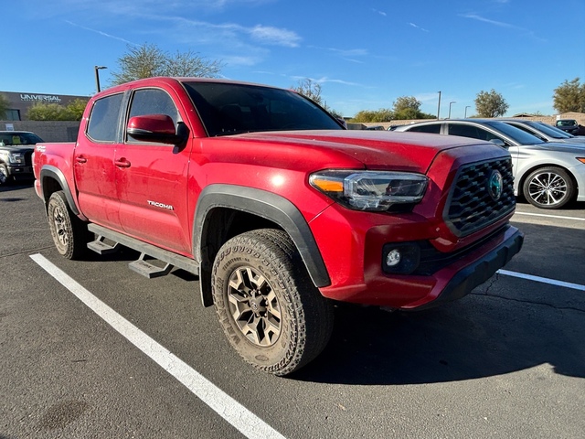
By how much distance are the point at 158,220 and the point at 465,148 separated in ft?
7.56

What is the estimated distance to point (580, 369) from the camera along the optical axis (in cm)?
269

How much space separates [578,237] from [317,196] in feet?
17.1

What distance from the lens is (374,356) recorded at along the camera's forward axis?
2.88 meters

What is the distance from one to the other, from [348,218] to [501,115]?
72.9 meters

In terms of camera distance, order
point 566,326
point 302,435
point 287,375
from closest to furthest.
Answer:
point 302,435 → point 287,375 → point 566,326

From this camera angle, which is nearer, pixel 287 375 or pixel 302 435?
pixel 302 435

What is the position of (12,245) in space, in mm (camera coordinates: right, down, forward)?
(-3869, 360, 5750)

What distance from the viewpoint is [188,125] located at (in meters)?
3.02

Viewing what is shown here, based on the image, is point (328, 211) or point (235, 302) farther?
point (235, 302)

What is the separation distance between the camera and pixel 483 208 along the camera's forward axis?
265 centimetres

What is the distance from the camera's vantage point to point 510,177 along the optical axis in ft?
10.3

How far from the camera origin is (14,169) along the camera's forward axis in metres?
12.1

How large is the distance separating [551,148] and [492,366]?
6.49 metres

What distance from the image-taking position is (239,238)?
261 centimetres

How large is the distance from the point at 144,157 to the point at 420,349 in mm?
2552

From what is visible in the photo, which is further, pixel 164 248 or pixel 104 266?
pixel 104 266

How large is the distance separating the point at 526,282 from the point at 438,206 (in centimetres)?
257

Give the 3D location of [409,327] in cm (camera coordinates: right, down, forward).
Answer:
(93, 86, 329)

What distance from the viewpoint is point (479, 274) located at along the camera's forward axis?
2410 mm

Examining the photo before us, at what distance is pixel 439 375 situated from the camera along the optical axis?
2652 mm

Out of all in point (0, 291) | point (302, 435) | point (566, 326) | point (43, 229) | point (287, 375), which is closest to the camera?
point (302, 435)

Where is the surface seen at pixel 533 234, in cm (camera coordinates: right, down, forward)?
(343, 21, 592)
